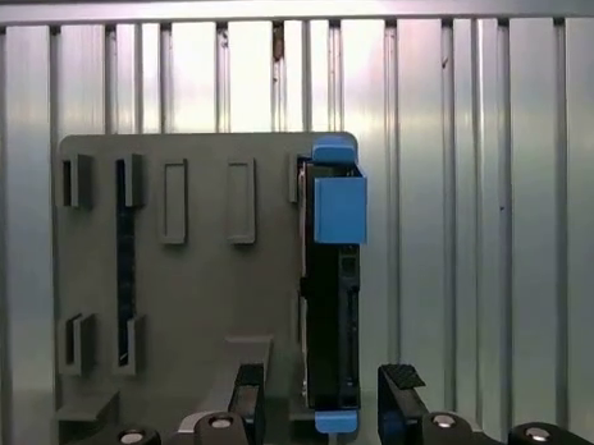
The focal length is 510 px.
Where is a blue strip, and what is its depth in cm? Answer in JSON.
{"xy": [329, 421], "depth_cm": 19.5}
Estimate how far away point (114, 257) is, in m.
0.326
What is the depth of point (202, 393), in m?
0.352
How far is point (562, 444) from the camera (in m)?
0.106
